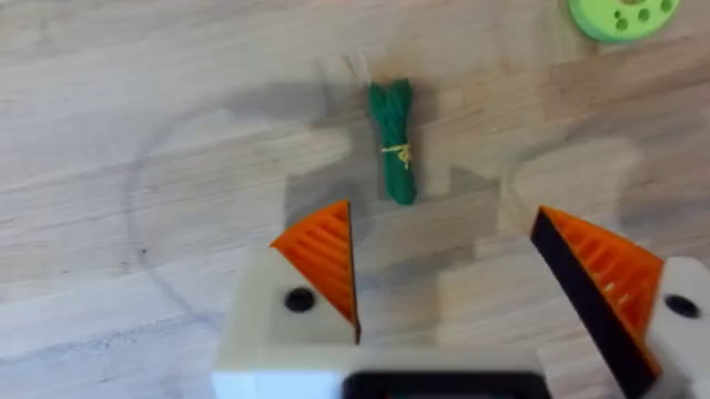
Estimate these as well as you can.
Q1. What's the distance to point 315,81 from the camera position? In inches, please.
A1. 13.0

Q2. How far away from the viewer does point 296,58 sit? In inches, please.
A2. 12.9

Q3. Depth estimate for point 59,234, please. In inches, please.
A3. 13.2

